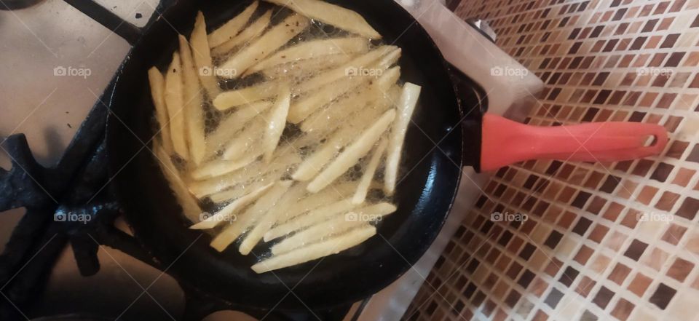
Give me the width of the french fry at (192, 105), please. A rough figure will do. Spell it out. One centimetre
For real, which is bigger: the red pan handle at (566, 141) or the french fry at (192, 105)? The red pan handle
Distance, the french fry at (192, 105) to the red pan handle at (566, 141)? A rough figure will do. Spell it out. Twenty-six centimetres
